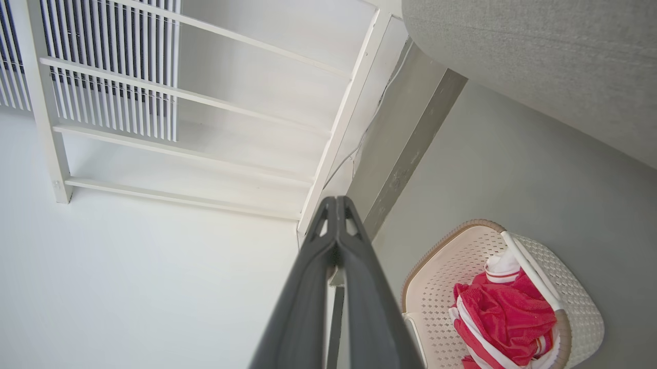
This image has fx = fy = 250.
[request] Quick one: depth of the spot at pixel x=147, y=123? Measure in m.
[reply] 0.761 m.
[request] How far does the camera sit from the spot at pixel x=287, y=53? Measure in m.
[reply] 0.688 m.
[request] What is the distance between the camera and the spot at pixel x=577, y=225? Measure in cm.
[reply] 36.3 cm.
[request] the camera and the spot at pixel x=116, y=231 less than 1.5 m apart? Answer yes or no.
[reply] Yes.
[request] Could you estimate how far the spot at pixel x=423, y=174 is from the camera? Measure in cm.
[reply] 74.4 cm.
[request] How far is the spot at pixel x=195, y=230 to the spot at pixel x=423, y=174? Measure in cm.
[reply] 82.7 cm.
